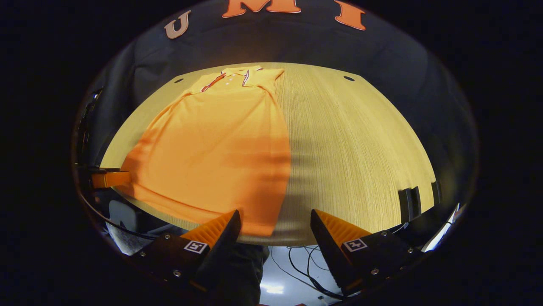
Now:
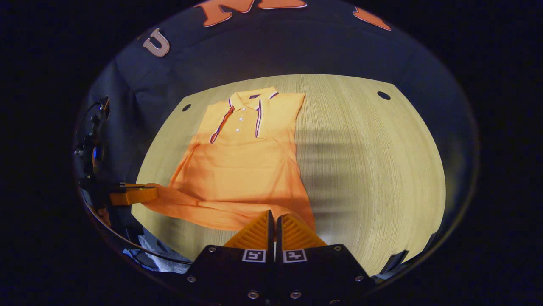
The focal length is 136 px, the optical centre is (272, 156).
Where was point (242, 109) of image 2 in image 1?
[232, 75]
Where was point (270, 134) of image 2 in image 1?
[255, 83]
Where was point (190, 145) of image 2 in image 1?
[182, 94]
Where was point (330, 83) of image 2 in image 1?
[305, 68]
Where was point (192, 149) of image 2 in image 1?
[183, 96]
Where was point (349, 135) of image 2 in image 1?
[318, 90]
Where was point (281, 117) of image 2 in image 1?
[264, 78]
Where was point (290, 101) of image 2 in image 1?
[273, 71]
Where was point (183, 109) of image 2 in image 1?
[175, 82]
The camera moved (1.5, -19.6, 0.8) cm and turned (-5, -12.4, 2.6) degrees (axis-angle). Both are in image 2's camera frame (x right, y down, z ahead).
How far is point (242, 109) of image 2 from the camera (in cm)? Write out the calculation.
In image 1: (232, 75)
Lens distortion: too large to triangulate
Depth: about 37.5 cm
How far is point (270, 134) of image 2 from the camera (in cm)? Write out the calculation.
In image 1: (255, 83)
Lens distortion: too large to triangulate
Depth: about 30.7 cm
